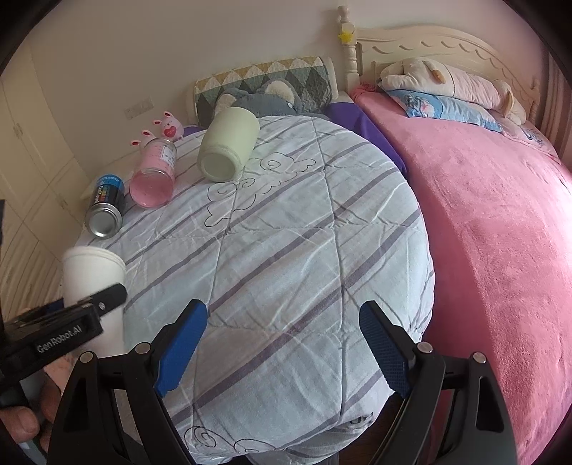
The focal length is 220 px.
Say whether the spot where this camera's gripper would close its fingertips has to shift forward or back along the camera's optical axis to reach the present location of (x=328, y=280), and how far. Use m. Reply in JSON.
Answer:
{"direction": "forward", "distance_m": 0.041}

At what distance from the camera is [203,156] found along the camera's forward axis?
25.6 cm

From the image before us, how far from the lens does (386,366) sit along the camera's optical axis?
76mm

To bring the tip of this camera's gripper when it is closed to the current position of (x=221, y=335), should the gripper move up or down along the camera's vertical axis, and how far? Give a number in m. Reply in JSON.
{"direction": "down", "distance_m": 0.033}

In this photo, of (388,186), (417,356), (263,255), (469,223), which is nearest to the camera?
(417,356)

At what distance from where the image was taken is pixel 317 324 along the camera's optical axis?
0.490 ft

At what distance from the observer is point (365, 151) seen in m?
0.284

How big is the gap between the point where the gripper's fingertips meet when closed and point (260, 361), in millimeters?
48

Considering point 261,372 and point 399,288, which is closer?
point 261,372

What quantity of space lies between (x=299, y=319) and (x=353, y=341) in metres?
0.043

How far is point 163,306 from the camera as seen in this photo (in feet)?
0.599

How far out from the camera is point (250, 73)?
2.755 ft

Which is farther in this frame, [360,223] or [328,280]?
[360,223]

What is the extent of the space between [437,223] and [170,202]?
53.7 cm

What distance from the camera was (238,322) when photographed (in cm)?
16.0

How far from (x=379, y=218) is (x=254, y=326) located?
15.2cm

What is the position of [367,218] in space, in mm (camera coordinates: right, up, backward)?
(83, 26, -203)

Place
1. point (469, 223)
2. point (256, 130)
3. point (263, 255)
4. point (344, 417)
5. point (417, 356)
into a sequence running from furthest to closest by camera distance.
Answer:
point (469, 223)
point (256, 130)
point (263, 255)
point (344, 417)
point (417, 356)

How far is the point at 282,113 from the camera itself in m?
0.816

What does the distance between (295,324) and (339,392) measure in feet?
0.196

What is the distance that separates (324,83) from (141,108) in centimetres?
118.5

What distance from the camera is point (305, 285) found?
6.71 inches

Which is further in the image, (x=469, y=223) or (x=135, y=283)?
(x=469, y=223)

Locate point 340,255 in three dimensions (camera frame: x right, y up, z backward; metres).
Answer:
(0.049, -0.009, -0.182)

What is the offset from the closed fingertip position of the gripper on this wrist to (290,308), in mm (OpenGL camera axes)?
(5, -11, -31)

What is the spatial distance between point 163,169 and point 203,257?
0.506 ft

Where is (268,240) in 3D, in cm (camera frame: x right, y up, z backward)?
(-1.3, 0.4, -20.7)
